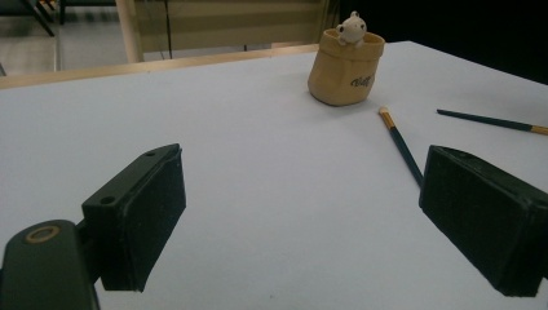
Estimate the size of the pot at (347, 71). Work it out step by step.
True span ~ 9.8 cm
Edge pixels: (333, 104), (360, 18)
Apparent span = sqrt((360 - 333)**2 + (104 - 18)**2) = 90 px
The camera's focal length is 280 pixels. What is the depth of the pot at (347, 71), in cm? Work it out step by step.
Depth = focal length * true span / apparent span = 280 * 9.8 / 90 = 30.5 cm
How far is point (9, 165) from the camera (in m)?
0.213
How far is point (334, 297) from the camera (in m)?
0.160
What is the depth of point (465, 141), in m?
0.314
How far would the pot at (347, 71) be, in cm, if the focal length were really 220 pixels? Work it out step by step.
Depth = focal length * true span / apparent span = 220 * 9.8 / 90 = 24.0 cm
